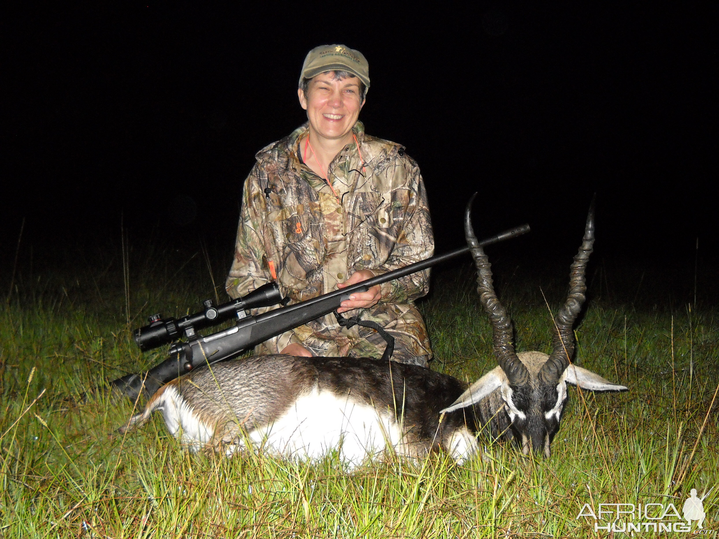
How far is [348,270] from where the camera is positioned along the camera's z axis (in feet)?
15.1

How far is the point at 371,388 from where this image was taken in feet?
10.5

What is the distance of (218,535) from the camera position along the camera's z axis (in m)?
2.19

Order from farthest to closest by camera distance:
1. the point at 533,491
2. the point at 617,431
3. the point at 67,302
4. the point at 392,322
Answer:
the point at 67,302 > the point at 392,322 > the point at 617,431 > the point at 533,491

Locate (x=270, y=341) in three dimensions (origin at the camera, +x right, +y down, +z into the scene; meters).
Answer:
(-0.71, 0.57, 4.46)

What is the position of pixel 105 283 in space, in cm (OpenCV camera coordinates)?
(-319, 18, 701)

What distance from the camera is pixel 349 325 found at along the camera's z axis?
4246 mm

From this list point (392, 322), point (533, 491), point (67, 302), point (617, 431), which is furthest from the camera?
point (67, 302)

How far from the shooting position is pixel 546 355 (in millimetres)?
3365

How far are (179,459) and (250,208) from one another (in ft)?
7.62

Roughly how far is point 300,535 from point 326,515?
0.47ft

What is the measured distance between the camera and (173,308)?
6.04 metres

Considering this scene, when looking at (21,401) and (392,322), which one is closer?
(21,401)

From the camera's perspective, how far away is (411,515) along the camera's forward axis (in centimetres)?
233

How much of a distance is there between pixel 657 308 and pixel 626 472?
532 centimetres

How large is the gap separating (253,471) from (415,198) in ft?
8.77

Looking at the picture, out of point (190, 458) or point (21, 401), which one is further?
point (21, 401)

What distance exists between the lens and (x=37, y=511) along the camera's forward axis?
2258 mm

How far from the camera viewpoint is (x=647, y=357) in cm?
502

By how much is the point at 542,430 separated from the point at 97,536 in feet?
7.04

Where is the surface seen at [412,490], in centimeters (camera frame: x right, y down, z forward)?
(24, 98, 249)

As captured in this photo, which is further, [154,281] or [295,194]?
[154,281]

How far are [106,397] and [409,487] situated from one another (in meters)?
1.96
